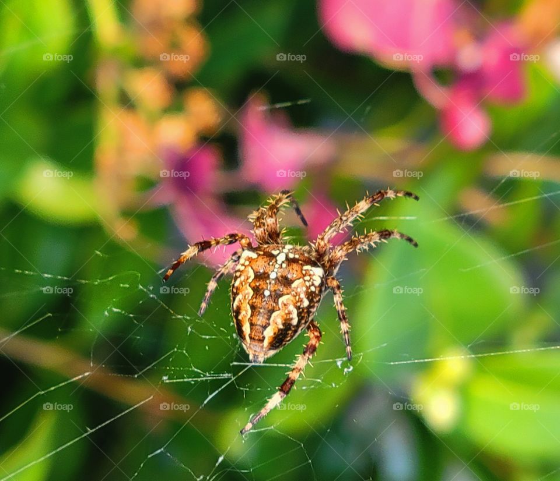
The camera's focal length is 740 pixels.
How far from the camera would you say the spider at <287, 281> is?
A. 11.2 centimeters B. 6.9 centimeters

B

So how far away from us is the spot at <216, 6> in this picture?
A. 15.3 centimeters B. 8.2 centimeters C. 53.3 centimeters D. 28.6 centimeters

B

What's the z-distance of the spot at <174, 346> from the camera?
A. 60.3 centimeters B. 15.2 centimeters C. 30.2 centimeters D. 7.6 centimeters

D

